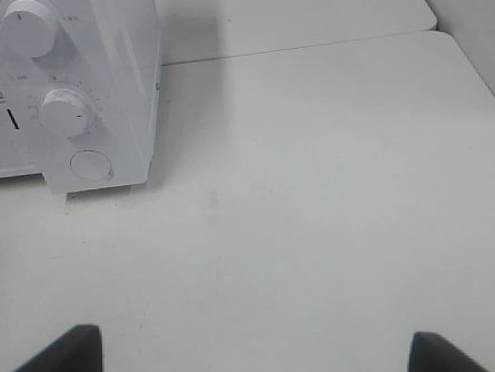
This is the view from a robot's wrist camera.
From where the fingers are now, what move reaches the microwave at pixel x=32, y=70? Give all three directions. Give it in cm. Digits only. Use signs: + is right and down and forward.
-16.6, -2.8, 34.2
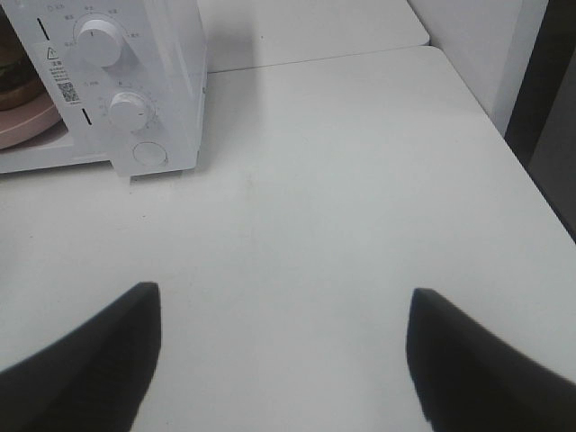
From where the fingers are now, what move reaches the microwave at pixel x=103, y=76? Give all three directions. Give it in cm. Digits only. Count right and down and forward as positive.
-16.7, -2.8, 34.2
